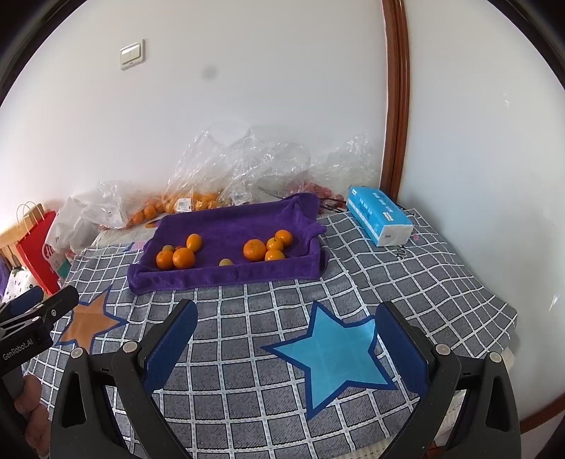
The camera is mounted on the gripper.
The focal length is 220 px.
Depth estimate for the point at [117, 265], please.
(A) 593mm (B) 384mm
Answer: B
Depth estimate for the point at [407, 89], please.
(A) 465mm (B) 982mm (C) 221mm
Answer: A
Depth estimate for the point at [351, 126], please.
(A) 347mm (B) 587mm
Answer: B
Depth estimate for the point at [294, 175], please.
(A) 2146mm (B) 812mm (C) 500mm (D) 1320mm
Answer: C
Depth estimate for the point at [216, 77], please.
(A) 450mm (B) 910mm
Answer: A
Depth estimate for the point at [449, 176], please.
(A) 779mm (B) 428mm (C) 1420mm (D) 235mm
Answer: B
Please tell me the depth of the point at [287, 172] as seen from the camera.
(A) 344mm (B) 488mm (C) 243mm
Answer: B
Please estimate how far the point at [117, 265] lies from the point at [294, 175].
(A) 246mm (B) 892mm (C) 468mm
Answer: C
